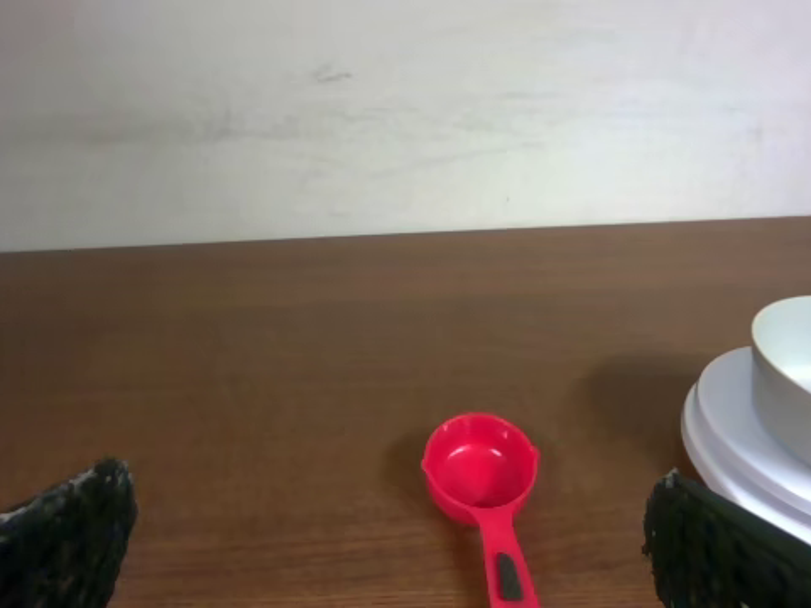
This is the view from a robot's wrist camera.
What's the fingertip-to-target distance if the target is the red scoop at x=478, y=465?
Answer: roughly 23.1 centimeters
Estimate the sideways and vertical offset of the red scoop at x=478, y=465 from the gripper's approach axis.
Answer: 4.6 centimeters to the right; 14.8 centimeters down
